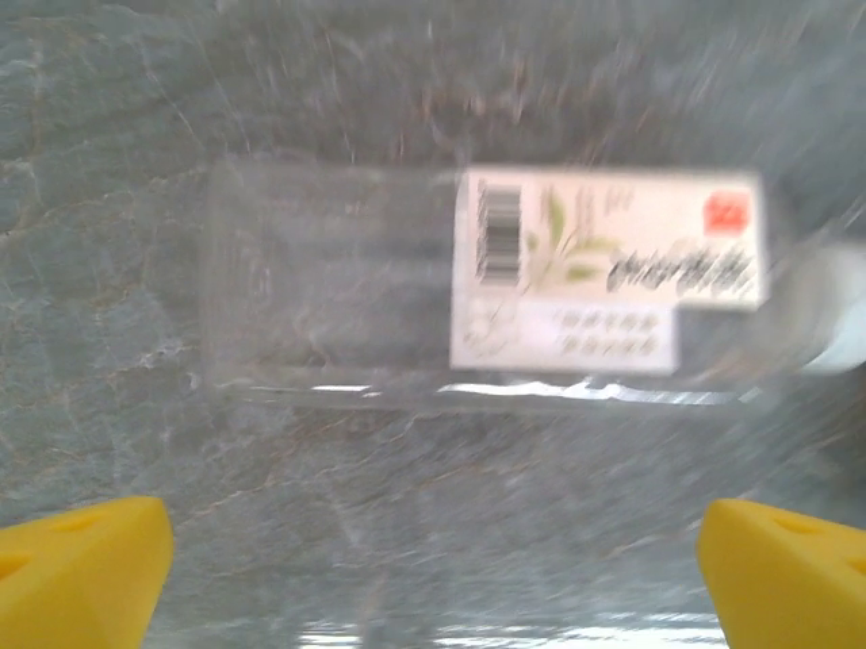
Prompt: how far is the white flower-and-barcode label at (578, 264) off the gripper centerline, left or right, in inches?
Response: Right 2.0 in.

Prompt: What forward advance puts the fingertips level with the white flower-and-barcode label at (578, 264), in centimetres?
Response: 11.2 cm.

